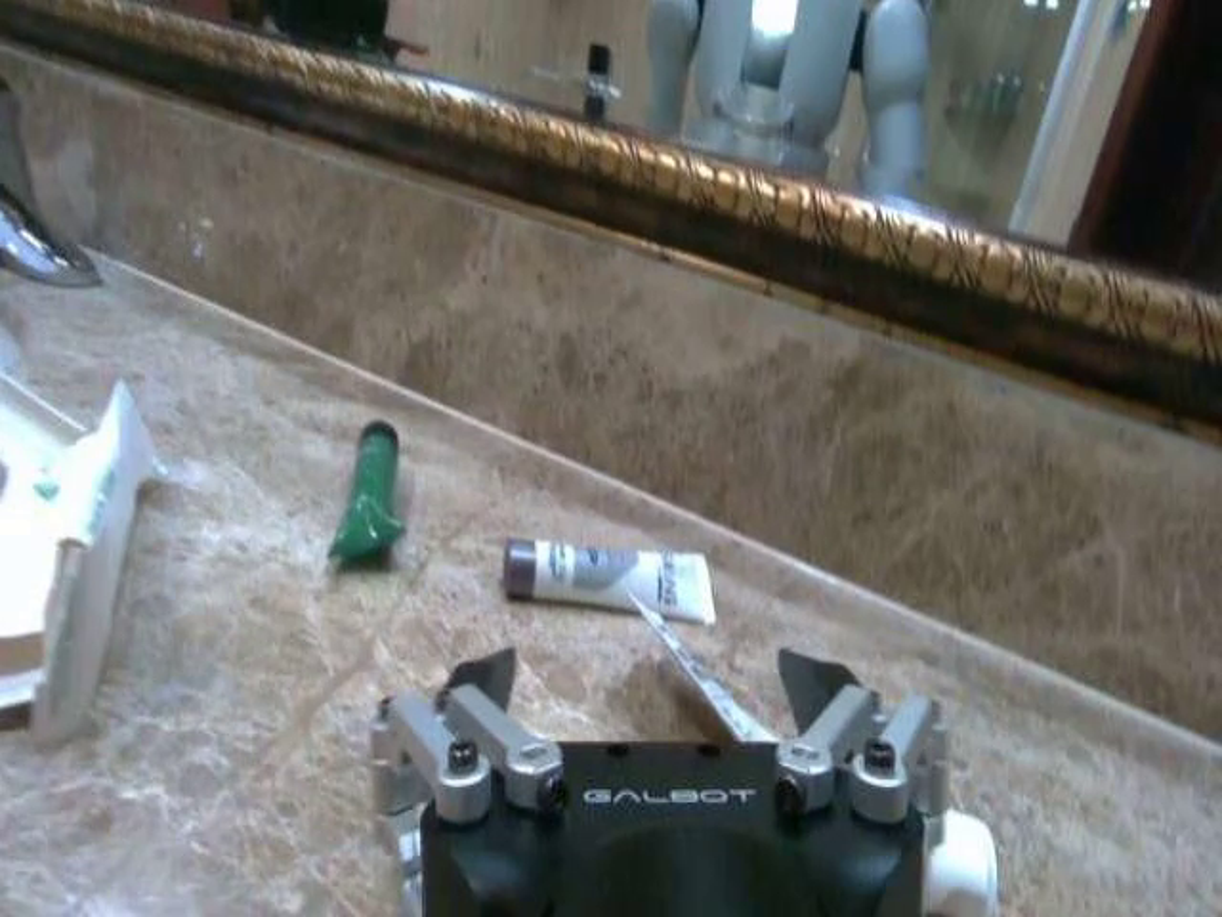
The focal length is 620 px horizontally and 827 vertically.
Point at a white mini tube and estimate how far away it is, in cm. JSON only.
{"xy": [608, 575], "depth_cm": 32.0}
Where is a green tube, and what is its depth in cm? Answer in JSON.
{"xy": [367, 495], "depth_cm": 31.8}
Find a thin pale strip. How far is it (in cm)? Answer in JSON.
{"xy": [705, 684], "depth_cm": 28.1}
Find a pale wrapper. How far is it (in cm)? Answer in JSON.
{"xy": [79, 558], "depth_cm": 19.5}
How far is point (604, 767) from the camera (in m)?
0.134
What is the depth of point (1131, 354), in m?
0.334
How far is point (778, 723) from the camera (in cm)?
28.6
